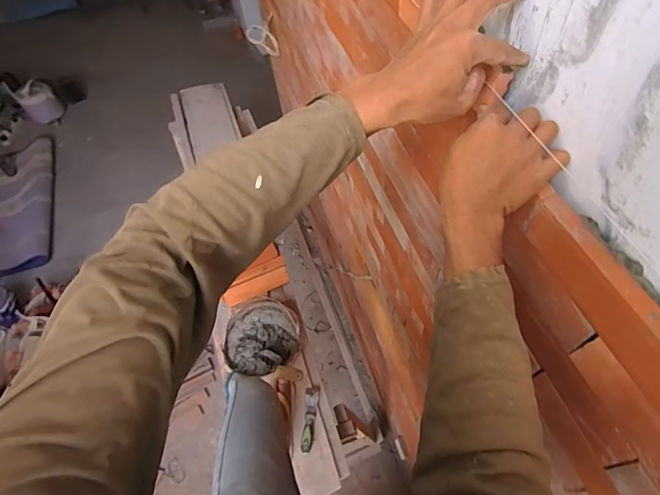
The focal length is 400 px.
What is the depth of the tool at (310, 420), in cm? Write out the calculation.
Edges: (313, 386), (306, 453)
True size parallel to the image plane ~ 21.0 cm
Size in the image = sqrt((313 - 306)**2 + (453 - 386)**2) = 67 px
Depth = focal length * true size / size in the image = 400 * 21.0 / 67 = 125.4 cm
